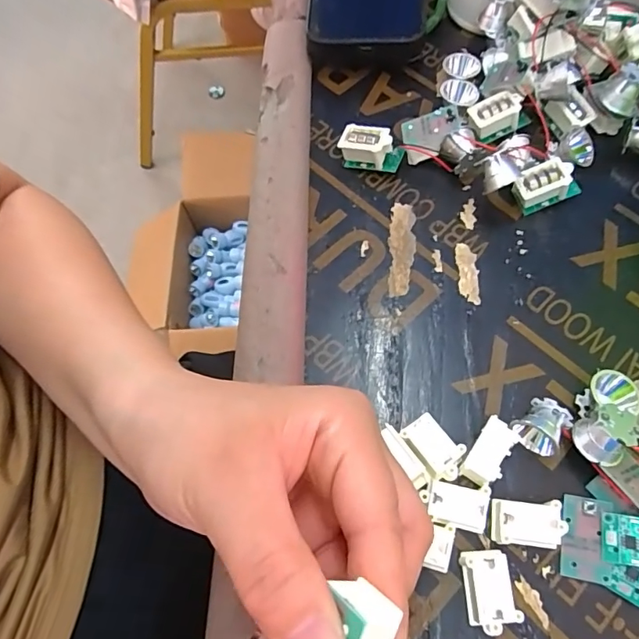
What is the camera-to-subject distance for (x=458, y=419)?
21.4 cm

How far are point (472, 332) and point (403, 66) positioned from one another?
0.190 metres

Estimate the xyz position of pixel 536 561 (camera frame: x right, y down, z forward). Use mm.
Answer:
(91, 101, 184)

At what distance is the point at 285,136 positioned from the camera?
0.291 meters

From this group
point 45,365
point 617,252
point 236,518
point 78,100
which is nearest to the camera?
point 236,518

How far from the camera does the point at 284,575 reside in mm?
111

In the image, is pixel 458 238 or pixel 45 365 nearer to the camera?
pixel 45 365

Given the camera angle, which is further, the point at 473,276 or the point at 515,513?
the point at 473,276

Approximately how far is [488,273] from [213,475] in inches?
7.04

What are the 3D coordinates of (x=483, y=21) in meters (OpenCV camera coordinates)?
(0.104, -0.185, 0.299)

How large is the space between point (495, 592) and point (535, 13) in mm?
309

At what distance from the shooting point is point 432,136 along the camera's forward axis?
267mm

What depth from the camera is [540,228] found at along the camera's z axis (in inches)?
9.99

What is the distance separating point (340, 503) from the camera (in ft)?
0.440

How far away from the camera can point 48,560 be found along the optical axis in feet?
0.817

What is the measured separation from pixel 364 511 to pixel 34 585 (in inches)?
8.00

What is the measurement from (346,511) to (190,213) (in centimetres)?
95.7

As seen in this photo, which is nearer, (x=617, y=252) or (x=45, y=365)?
(x=45, y=365)

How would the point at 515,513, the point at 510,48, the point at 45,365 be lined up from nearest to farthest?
the point at 515,513 < the point at 45,365 < the point at 510,48

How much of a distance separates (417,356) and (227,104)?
138.8cm

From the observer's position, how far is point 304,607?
109 millimetres

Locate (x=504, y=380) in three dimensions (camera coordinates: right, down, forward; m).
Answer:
(0.090, 0.030, 0.220)

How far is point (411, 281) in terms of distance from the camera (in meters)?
0.250
